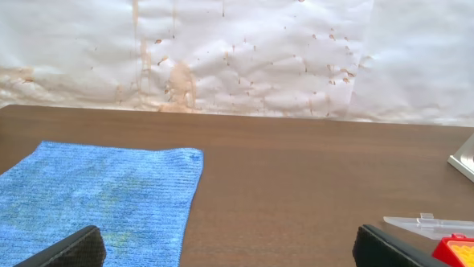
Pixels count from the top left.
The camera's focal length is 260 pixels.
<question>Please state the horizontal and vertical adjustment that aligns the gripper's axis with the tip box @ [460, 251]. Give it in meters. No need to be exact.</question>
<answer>0.21 meters right, 0.12 meters down</answer>
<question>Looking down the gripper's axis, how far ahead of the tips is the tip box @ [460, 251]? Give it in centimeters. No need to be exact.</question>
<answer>11 centimeters</answer>
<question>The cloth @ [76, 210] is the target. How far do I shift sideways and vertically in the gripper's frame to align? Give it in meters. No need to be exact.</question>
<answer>0.20 meters left, 0.15 meters down</answer>
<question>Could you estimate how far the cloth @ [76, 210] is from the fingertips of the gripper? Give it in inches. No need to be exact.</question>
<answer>12 inches</answer>
